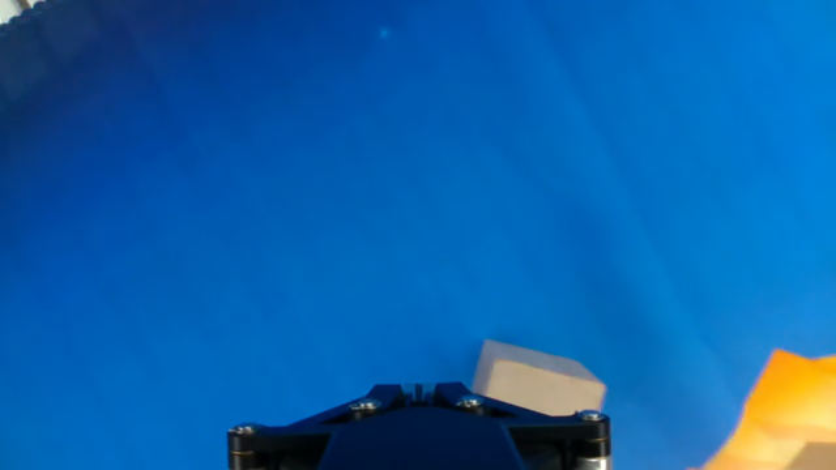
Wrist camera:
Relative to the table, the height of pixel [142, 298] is 0 mm.
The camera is 367 mm above the table.
